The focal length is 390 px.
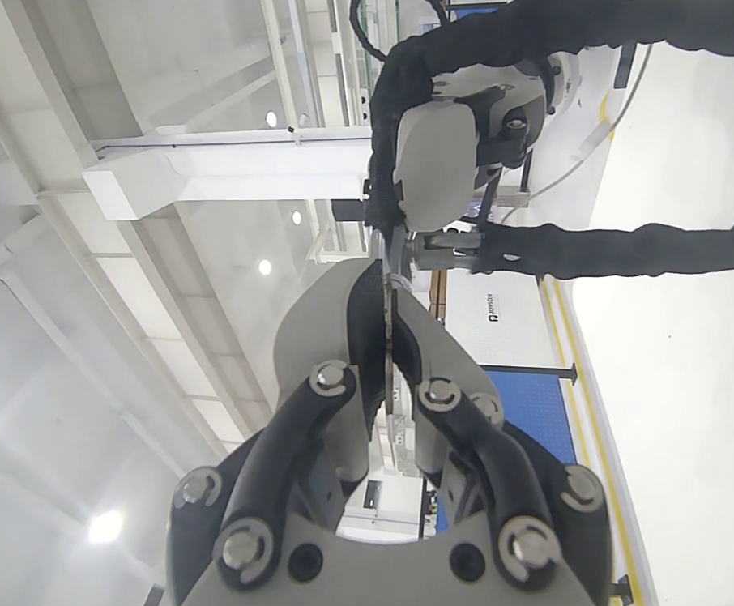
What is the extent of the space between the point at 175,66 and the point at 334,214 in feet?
8.257

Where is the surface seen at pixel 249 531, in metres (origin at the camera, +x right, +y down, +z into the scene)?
(-0.019, 0.037, 0.064)

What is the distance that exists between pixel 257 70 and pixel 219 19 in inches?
28.31

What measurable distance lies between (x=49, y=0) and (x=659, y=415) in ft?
17.779

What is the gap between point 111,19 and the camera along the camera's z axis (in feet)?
12.300

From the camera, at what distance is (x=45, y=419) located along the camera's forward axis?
409.2 cm

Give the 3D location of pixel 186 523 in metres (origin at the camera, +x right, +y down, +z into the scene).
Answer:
(-0.033, 0.040, 0.071)

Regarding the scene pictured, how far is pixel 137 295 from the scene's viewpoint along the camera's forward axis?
16.454 feet

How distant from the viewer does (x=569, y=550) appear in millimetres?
62

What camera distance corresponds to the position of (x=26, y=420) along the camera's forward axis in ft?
12.824

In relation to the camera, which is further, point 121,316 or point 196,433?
point 196,433

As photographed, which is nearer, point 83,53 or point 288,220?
point 83,53

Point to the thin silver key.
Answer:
[386, 371]

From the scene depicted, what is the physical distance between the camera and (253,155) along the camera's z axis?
449.7 cm

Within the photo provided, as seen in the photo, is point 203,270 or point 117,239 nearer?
point 117,239

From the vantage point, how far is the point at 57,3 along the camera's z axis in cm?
349.0

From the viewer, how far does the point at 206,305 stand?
5.665 m

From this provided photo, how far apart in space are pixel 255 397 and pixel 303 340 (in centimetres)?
682.9
